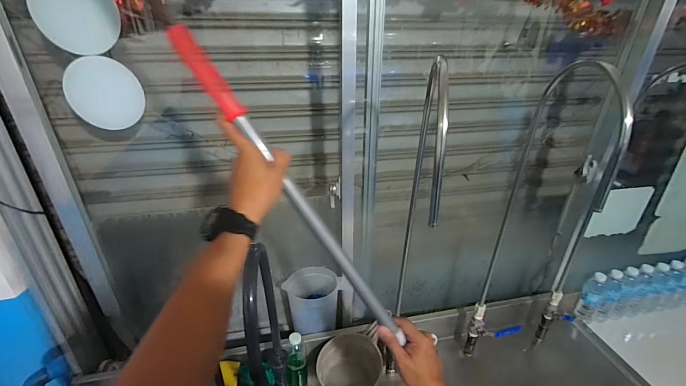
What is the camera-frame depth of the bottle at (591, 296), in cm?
108.3
